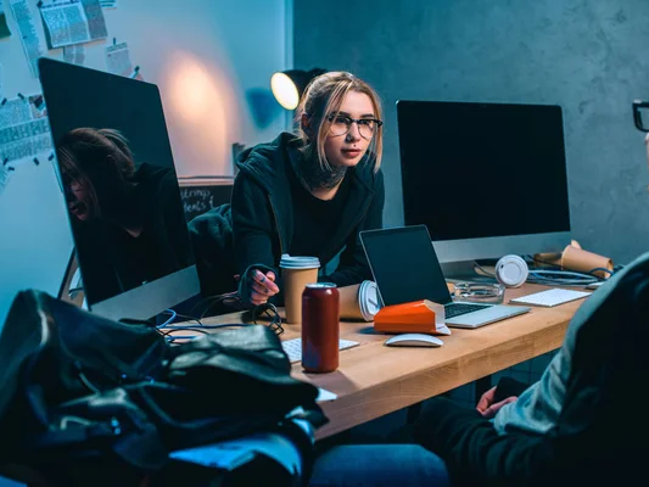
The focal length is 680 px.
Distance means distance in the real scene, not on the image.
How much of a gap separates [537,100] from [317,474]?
6.57ft

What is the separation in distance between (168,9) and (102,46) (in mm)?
431

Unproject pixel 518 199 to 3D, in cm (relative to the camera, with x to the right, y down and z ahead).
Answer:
(64, -15, 222)

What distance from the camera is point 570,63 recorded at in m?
2.54

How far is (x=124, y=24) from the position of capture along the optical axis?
9.80ft

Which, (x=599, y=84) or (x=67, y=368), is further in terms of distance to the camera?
(x=599, y=84)

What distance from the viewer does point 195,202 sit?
121 inches

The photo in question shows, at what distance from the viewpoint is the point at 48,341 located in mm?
837

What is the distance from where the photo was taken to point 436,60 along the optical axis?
2889 millimetres

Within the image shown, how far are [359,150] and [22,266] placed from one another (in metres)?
1.50

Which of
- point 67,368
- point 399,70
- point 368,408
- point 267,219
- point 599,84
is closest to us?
point 67,368

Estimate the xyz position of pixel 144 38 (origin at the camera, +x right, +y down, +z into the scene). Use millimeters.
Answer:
(-810, -923, 3075)

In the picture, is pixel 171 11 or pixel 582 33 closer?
pixel 582 33

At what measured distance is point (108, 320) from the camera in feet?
3.30

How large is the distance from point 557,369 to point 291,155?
127cm

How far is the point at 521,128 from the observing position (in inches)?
87.9

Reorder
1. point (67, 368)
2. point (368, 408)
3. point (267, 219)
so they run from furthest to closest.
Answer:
point (267, 219) > point (368, 408) > point (67, 368)

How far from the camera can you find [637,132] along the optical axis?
246cm

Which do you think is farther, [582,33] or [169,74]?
[169,74]

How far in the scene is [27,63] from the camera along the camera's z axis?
266cm

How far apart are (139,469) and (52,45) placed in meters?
2.37

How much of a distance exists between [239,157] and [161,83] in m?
1.27

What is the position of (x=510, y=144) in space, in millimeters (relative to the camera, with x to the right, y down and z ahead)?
(606, -323, 2203)
